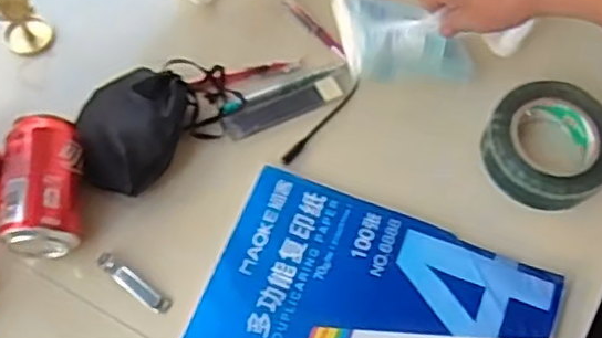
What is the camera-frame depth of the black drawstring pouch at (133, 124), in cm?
66.4
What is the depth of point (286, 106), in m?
0.707
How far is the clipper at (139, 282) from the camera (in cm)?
62.8
